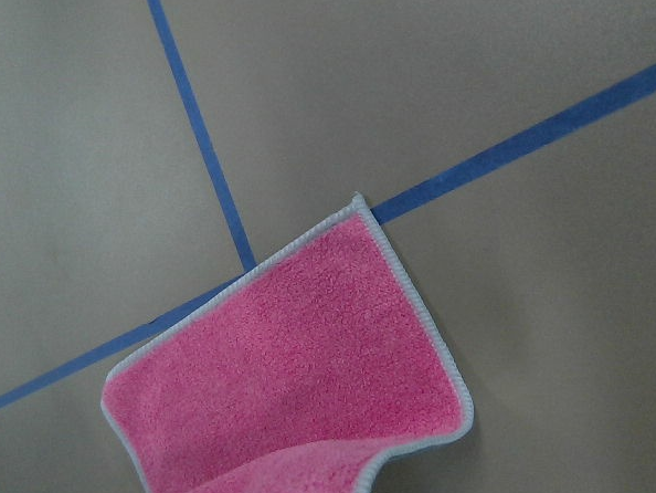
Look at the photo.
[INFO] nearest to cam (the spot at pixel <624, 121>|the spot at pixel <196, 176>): The spot at pixel <624, 121>.
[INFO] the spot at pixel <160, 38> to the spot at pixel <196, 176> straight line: 3.8 inches.
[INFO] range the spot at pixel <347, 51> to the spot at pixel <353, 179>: 2.6 inches.
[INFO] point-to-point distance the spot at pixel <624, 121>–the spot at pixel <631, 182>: 1.0 inches.
